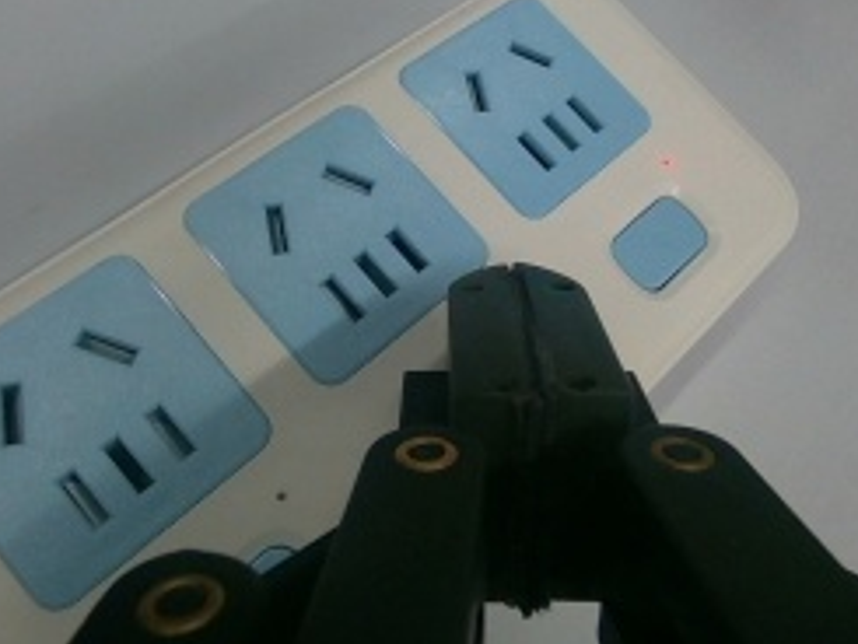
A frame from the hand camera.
Width-wise, the blue switch button near (660, 239) comes in at 1.2 cm.
The range from the camera to the small red light near (663, 162) is 13.3 cm.
The real-world distance between the strip near (257, 208) and the small red light near (663, 162) is approximately 7.0 cm.
